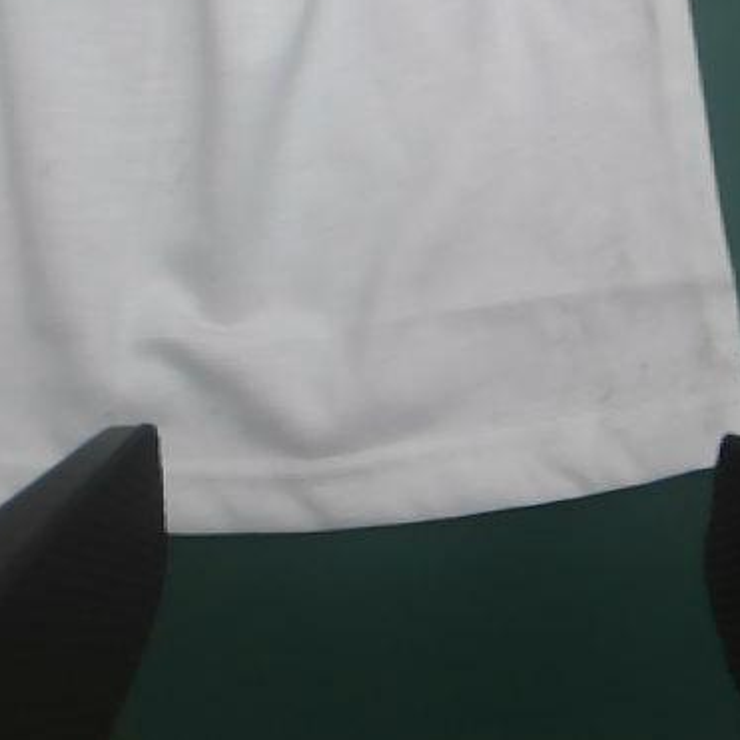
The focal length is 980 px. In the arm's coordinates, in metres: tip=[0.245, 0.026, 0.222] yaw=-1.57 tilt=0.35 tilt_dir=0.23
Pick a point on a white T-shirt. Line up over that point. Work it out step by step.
White T-shirt: at (266, 132)
Where the gripper would land: (473, 353)
Error right in the picture ≈ -0.055 m
Error up in the picture ≈ 0.057 m
Picture right, in the arm's axes = (cos(yaw), sin(yaw)) = (cos(-1.57), sin(-1.57)) = (0.001, -1.000)
Picture up, in the arm's axes = (-sin(yaw), cos(yaw)) = (1.000, 0.001)
Move = error right × picture right + error up × picture up = -0.055 × (0.001, -1.000) + 0.057 × (1.000, 0.001) = (0.057, 0.055) m
Goal = tip + move = (0.245, 0.026) + (0.057, 0.055) = (0.302, 0.081) m
Distance to move = √(0.057² + 0.055²) = 0.079 m
Lined up before the move (within 0.02 m)? 0.079 ≥ 0.02, so no
